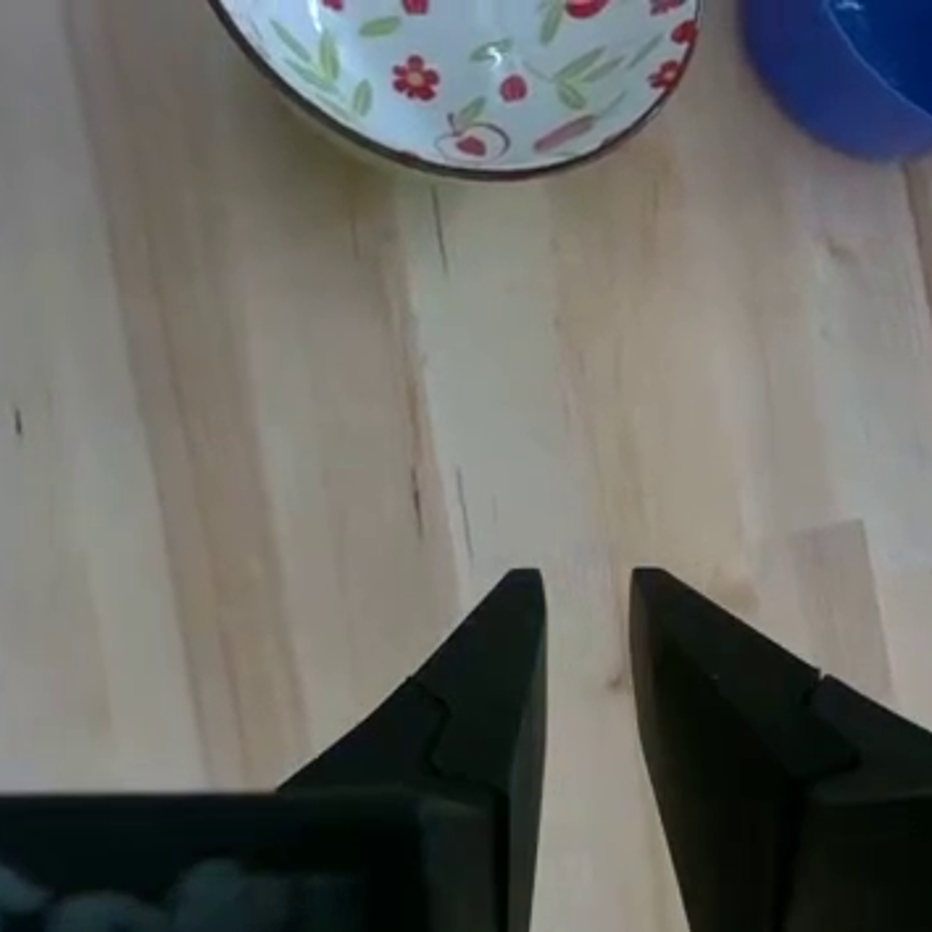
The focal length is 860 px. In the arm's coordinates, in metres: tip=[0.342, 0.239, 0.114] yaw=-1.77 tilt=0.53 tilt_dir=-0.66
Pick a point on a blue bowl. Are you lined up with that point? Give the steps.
Blue bowl: pixel (930, 75)
Going straight down, the gripper lands at: (446, 596)
Error right in the picture ≈ 0.172 m
Error up in the picture ≈ 0.181 m
Picture right, in the arm's axes = (cos(yaw), sin(yaw)) = (cos(-1.77), sin(-1.77)) = (-0.198, -0.980)
Picture up, in the arm's axes = (-sin(yaw), cos(yaw)) = (0.980, -0.198)
Move = error right * picture right + error up * picture up = 0.172 * (-0.198, -0.980) + 0.181 * (0.980, -0.198) = (0.143, -0.204) m
Goal = tip + move = (0.342, 0.239) + (0.143, -0.204) = (0.485, 0.035) m
Distance to move = sqrt(0.143^2 + (-0.204)^2) = 0.249 m
Lined up (within 0.02 m)? 0.249 >= 0.02, so no
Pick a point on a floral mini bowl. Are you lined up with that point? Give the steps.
Floral mini bowl: pixel (491, 90)
Going straight down, the gripper lands at: (446, 596)
Error right in the picture ≈ 0.009 m
Error up in the picture ≈ 0.137 m
Picture right, in the arm's axes = (cos(yaw), sin(yaw)) = (cos(-1.77), sin(-1.77)) = (-0.198, -0.980)
Picture up, in the arm's axes = (-sin(yaw), cos(yaw)) = (0.980, -0.198)
Move = error right * picture right + error up * picture up = 0.009 * (-0.198, -0.980) + 0.137 * (0.980, -0.198) = (0.132, -0.036) m
Goal = tip + move = (0.342, 0.239) + (0.132, -0.036) = (0.474, 0.203) m
Distance to move = sqrt(0.132^2 + (-0.036)^2) = 0.137 m
Lined up (within 0.02 m)? 0.137 >= 0.02, so no
